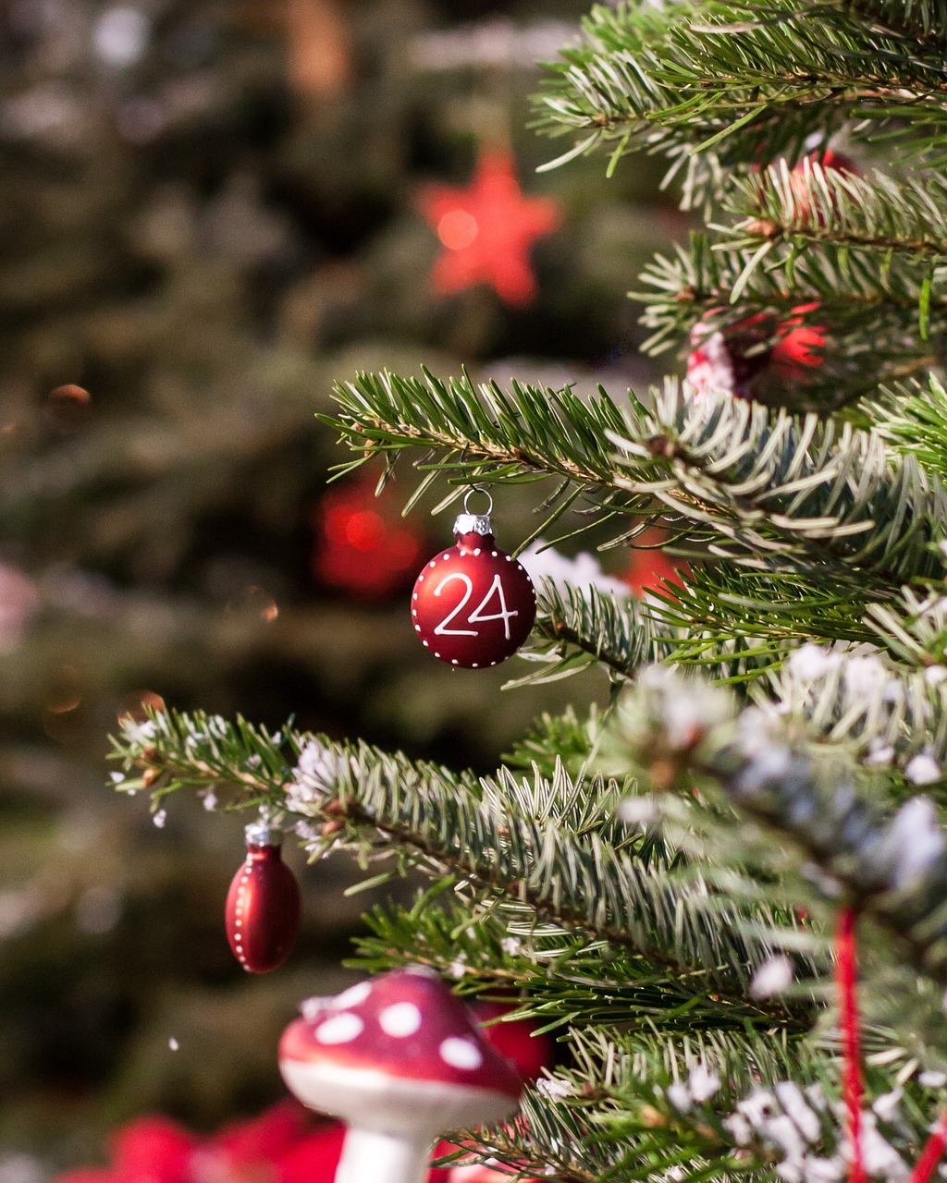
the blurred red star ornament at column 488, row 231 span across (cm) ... 11.1
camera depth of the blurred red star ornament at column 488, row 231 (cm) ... 141.0
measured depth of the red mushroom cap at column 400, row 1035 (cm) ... 42.6
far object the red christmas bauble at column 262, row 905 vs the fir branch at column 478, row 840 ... red christmas bauble
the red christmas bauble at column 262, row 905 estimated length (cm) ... 4.7
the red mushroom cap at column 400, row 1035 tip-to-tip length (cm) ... 5.9
